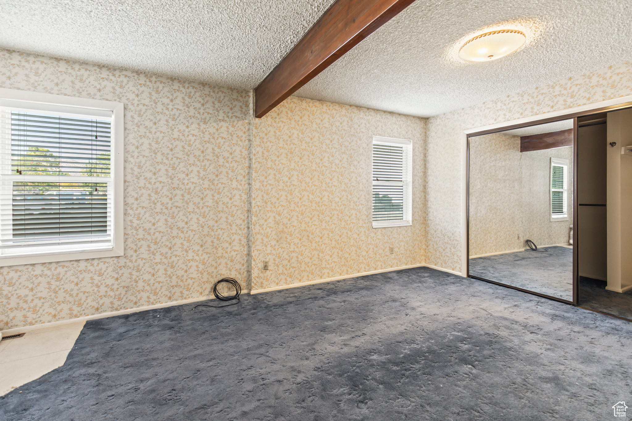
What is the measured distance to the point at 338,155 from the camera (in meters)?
4.03

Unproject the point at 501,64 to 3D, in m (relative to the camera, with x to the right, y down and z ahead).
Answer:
(1.80, -1.41, 2.76)

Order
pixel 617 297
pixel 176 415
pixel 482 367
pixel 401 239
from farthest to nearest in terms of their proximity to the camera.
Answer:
pixel 401 239 → pixel 617 297 → pixel 482 367 → pixel 176 415

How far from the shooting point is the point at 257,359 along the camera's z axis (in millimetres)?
2092

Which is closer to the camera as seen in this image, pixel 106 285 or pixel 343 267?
pixel 106 285

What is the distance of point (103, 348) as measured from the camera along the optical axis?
2246 millimetres

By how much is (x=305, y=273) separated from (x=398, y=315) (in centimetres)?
139

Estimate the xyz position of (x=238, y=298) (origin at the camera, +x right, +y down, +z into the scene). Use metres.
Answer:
(-0.90, 1.03, 3.33)

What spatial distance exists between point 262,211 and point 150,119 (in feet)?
5.03

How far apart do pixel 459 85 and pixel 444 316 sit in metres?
2.58

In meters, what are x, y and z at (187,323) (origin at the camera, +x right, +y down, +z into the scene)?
(-1.21, 1.06, 2.68)

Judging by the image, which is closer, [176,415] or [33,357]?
[176,415]

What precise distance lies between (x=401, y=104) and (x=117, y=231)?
12.5 ft

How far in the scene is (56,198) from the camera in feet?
8.80

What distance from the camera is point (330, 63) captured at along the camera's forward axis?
2.02 m

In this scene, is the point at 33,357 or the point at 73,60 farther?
the point at 73,60

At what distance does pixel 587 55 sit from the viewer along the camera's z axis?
8.44 feet

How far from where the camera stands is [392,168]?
4.57 metres

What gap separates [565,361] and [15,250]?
181 inches

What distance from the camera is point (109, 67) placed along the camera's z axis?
279 cm

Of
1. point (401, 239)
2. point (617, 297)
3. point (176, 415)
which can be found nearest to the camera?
point (176, 415)

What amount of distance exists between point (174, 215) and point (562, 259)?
172 inches

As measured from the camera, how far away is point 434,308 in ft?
9.95
